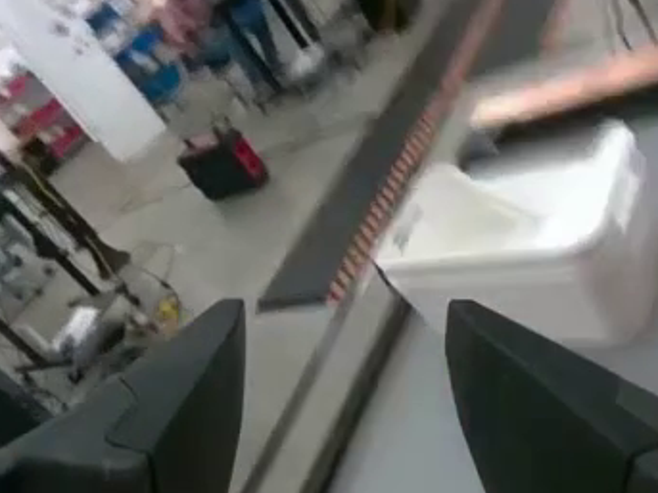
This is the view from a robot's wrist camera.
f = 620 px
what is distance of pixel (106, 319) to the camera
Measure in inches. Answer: 126.9 inches
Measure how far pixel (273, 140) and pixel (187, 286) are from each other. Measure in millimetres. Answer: 1371 millimetres
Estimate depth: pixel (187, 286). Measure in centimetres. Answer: 317.5 centimetres
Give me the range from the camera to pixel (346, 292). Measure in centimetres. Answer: 228.9 centimetres
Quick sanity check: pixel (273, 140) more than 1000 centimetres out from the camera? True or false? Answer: false
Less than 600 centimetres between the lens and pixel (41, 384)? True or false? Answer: true
